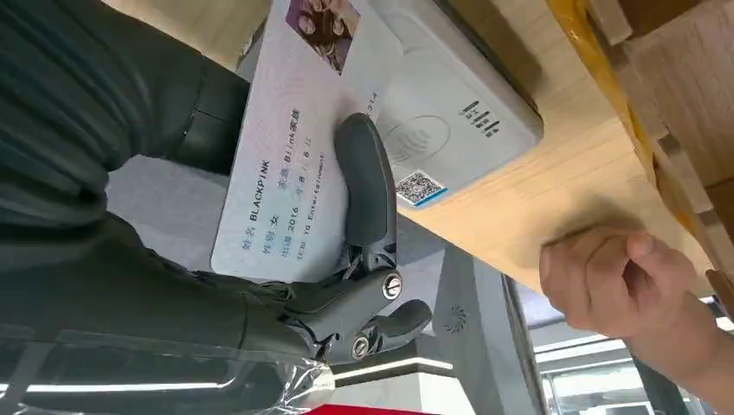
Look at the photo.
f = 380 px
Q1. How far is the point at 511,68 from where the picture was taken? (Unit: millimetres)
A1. about 175 millimetres

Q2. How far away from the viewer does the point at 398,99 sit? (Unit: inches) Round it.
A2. about 6 inches

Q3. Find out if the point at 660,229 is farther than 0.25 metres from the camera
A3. yes

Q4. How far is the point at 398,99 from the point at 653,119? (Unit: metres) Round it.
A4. about 0.09 metres

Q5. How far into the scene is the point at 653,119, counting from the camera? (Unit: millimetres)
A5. about 83 millimetres

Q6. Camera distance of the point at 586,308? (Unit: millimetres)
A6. about 311 millimetres

